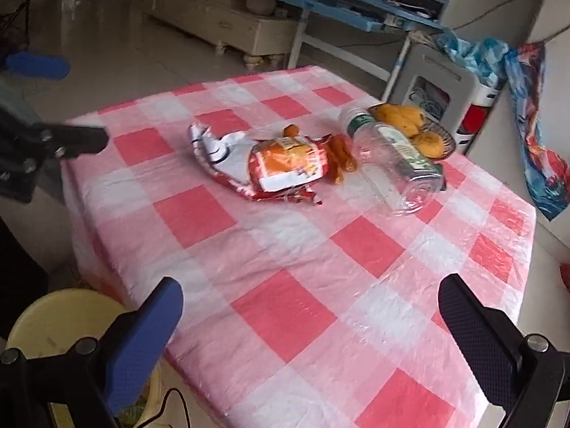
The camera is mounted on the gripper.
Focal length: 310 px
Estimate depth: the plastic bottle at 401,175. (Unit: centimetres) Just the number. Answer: 30.6
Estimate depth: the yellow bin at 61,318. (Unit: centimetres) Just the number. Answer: 31.4
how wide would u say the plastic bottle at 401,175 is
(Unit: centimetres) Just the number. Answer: 6.6
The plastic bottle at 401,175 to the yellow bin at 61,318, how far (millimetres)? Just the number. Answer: 485
